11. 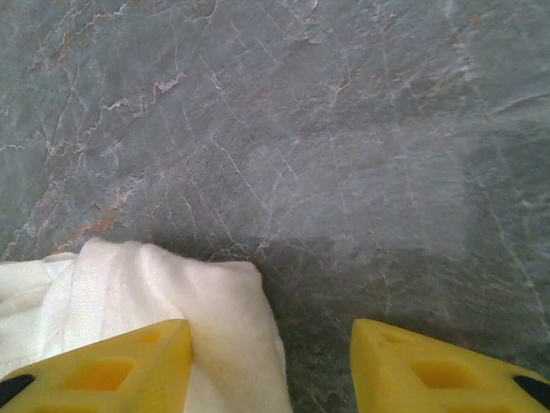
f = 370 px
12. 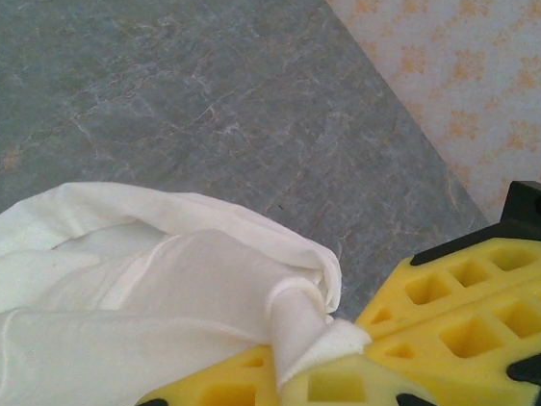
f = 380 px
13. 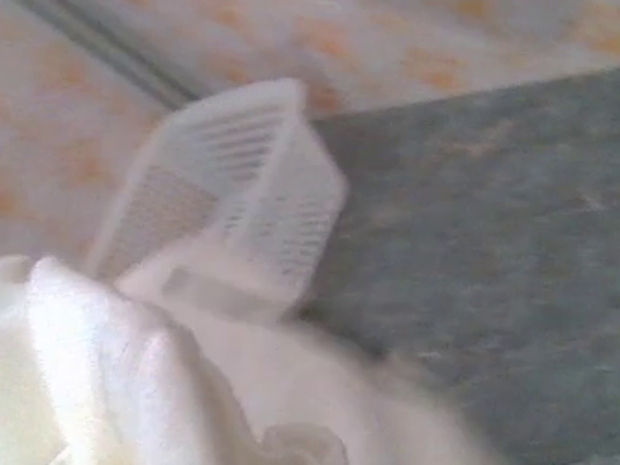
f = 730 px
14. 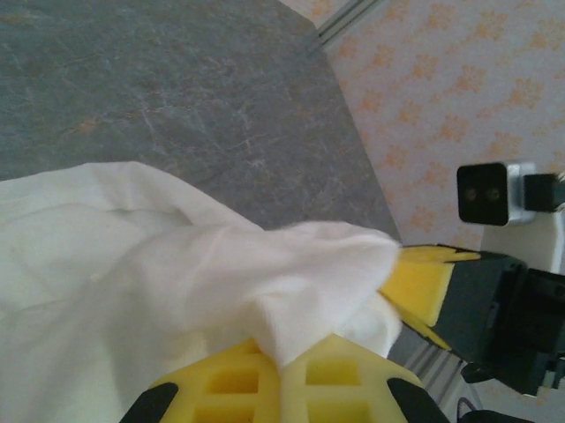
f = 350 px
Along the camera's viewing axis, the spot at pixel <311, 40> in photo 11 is ten centimetres out.
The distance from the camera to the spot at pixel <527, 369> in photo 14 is eighteen centimetres.
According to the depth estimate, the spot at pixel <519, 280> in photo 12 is nine centimetres from the camera.
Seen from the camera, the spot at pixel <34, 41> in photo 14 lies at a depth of twenty-nine centimetres.
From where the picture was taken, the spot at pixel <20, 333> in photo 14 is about nineteen centimetres away.
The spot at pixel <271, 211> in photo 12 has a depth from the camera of thirty-nine centimetres.
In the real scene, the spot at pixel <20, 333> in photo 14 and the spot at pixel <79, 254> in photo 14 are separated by six centimetres, point to point.
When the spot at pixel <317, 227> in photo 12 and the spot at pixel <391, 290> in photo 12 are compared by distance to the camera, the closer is the spot at pixel <391, 290> in photo 12.
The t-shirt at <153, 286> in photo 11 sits eleven centimetres from the camera.
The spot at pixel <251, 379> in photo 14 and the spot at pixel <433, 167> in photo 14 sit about seventy-two centimetres from each other.
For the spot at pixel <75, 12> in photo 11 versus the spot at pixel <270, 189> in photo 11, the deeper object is the spot at pixel <75, 12> in photo 11.
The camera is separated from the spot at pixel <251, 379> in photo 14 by seven centimetres.
